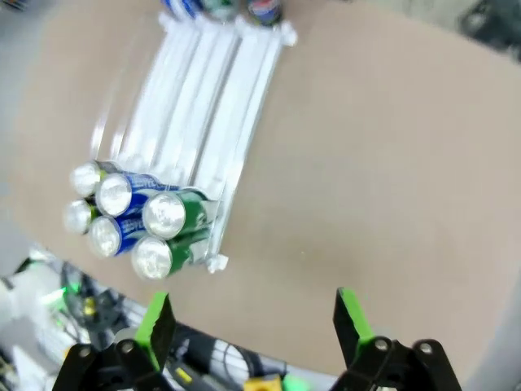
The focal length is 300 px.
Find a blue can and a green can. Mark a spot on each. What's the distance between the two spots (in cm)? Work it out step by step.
Blue can: pixel (124, 191), depth ≈ 32.1 cm
Green can: pixel (158, 257), depth ≈ 31.1 cm
Offset across the image ≈ 8.6 cm
Depth offset = 32.1 - 31.1 = 1.0 cm
Total distance = sqrt(offset across the image^2 + depth offset^2) = sqrt(8.6^2 + 1.0^2) = 8.7 cm
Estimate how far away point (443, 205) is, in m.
0.38
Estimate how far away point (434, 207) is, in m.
0.38
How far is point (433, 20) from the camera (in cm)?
112.2
